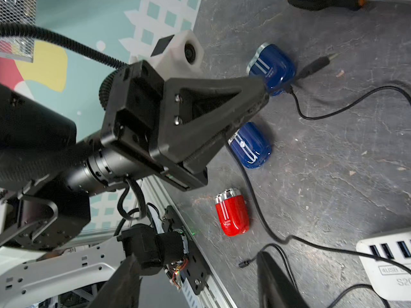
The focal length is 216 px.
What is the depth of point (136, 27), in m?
0.554
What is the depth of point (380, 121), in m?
0.229
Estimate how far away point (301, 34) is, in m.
0.309
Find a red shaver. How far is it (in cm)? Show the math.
Position in the image: (232, 213)
Edges: (217, 216), (247, 208)
Size in pixels = sqrt((247 - 217)^2 + (216 - 208)^2) = 31 px
True size ≈ 5.0 cm
Depth = focal length * true size / size in pixels = 216 * 5.0 / 31 = 34.8 cm
